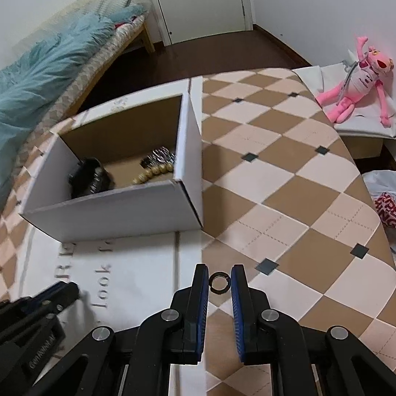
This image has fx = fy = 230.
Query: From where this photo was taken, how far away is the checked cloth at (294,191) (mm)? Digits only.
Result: 199
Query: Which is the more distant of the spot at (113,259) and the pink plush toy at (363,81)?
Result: pink plush toy at (363,81)
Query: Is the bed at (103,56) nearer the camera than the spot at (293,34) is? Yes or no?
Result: yes
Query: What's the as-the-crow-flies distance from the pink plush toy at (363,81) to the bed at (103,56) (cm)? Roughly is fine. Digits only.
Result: 111
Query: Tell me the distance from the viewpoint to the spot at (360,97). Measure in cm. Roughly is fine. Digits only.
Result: 57
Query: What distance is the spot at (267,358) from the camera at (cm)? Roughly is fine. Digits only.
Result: 6
